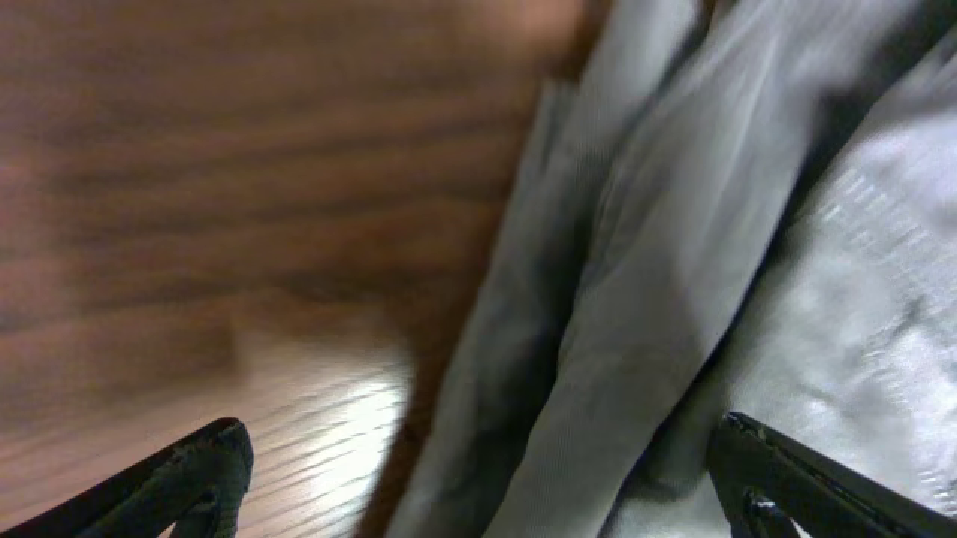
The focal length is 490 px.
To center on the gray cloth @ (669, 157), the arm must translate right.
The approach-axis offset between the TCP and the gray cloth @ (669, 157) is 5.2 centimeters.
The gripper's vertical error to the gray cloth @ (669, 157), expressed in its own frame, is 4.4 centimeters up.
